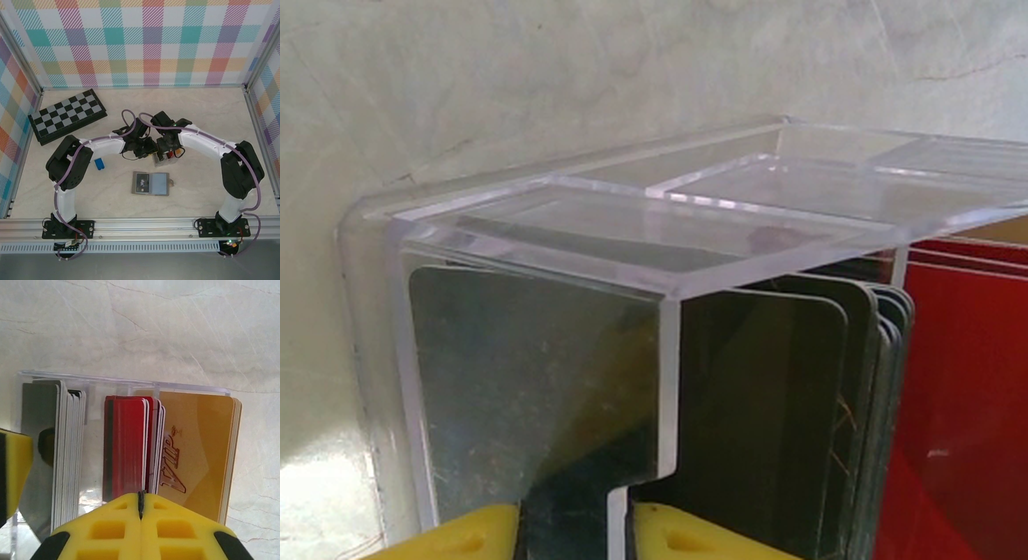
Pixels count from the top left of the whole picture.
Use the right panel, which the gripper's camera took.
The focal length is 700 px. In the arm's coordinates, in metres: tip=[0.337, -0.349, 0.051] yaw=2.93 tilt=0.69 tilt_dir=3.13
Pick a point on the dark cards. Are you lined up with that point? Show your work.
Dark cards: pixel (773, 386)
Where the gripper would land, going straight down: (574, 543)
Error right in the image ≈ 0.015 m
Error up in the image ≈ 0.027 m
Image right, in the arm's axes = (cos(yaw), sin(yaw)) = (cos(2.93), sin(2.93)) = (-0.978, 0.210)
Image up, in the arm's axes = (-sin(yaw), cos(yaw)) = (-0.210, -0.978)
Move = error right × image right + error up × image up = 0.015 × (-0.978, 0.210) + 0.027 × (-0.210, -0.978) = (-0.020, -0.023) m
Target = tip + move = (0.337, -0.349) + (-0.020, -0.023) = (0.317, -0.372) m
Length of the move = √((-0.020)² + (-0.023)²) = 0.030 m
Lined up (within 0.02 m)? 0.030 ≥ 0.02, so no
